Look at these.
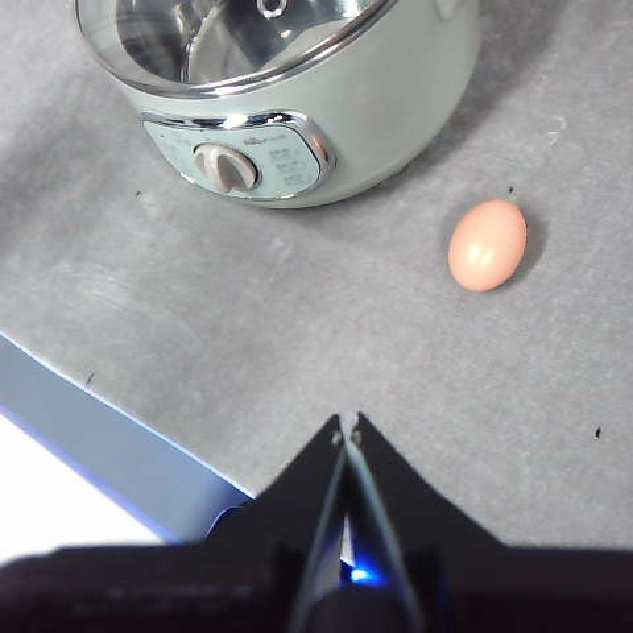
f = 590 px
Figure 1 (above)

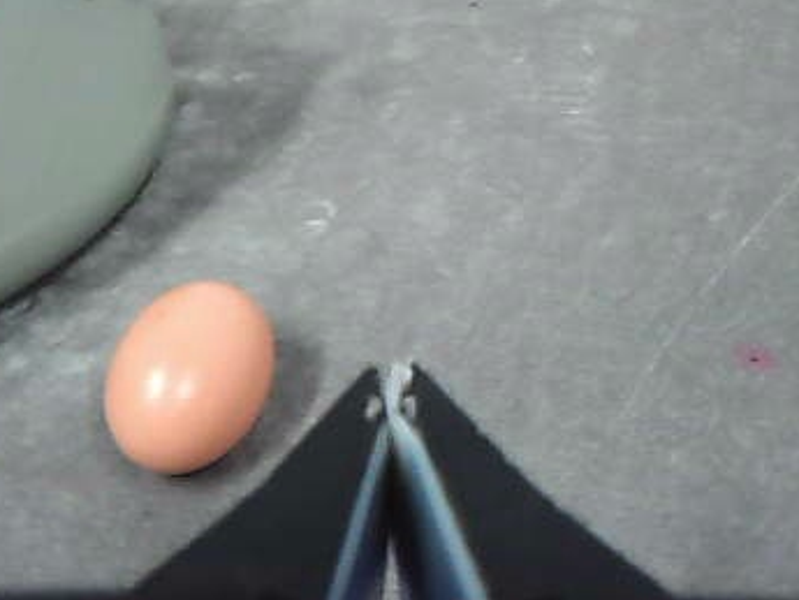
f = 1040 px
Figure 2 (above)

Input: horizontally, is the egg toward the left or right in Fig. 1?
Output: right
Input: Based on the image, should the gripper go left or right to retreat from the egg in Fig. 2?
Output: right
